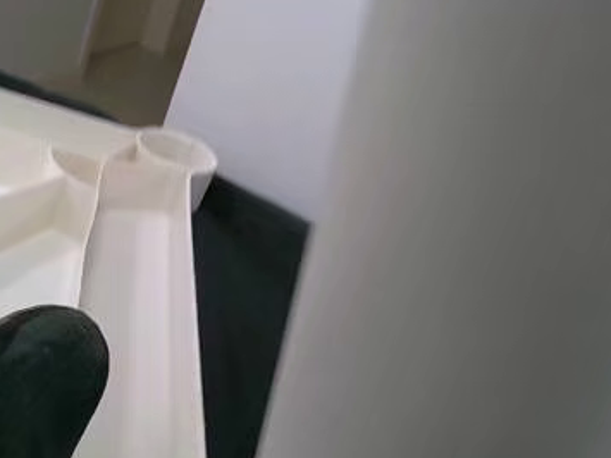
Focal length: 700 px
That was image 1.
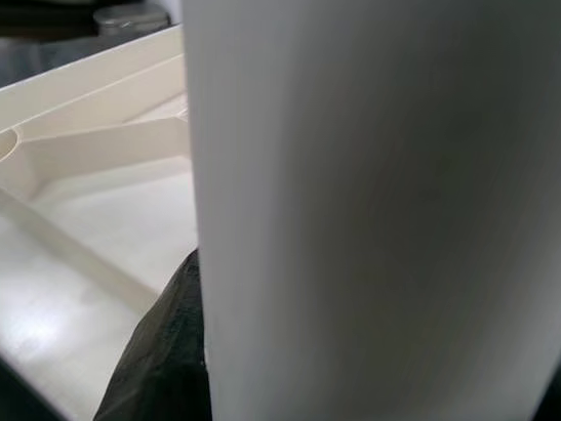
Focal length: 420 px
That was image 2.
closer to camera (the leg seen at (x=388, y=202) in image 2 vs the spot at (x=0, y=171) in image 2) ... the leg seen at (x=388, y=202) in image 2
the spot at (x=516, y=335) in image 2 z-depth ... 0.062 m
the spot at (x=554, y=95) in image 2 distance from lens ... 0.045 m
